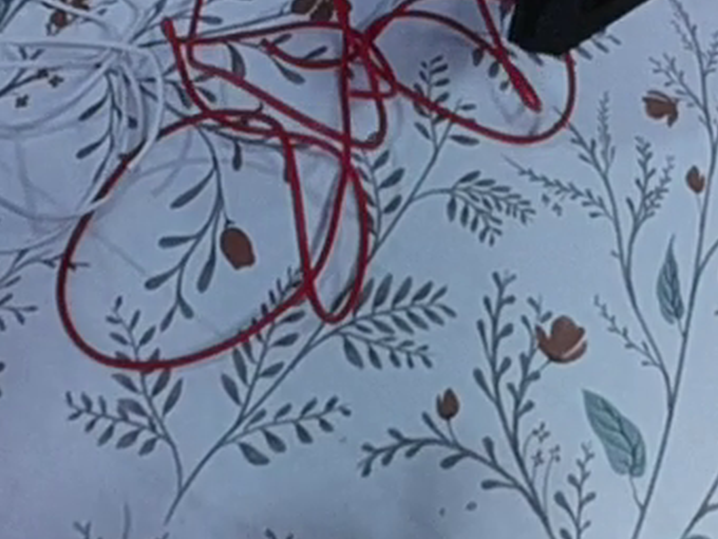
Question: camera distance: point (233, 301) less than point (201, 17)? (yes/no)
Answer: Yes.

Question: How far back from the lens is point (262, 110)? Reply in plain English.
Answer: The depth is 18.2 centimetres.

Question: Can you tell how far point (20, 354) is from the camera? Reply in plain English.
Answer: The depth is 15.4 centimetres.

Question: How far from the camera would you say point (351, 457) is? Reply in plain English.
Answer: 15.3 centimetres.

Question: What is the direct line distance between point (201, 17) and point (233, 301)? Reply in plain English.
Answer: Roughly 8.3 centimetres in a straight line.

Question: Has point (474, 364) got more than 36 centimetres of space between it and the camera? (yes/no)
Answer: No.

